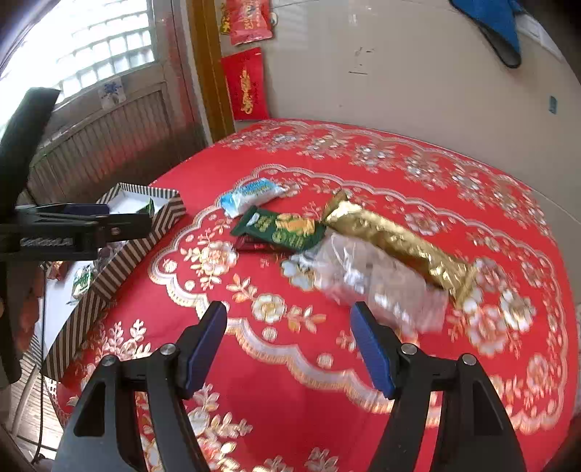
Measured in 3D, the distance from the point at [252, 127] to the point at [253, 298] is 53.7 centimetres.
Measured in 3D, the distance from the point at [273, 259] to the point at [401, 362] is 17.6 centimetres.
Measured in 3D, the distance from the point at [161, 74] to the point at [140, 332] is 69.7 centimetres.
The depth at the point at [273, 259] is 23.2 centimetres.
Depth comparison of the point at [253, 298] and the point at [161, 74]: the farther is the point at [161, 74].
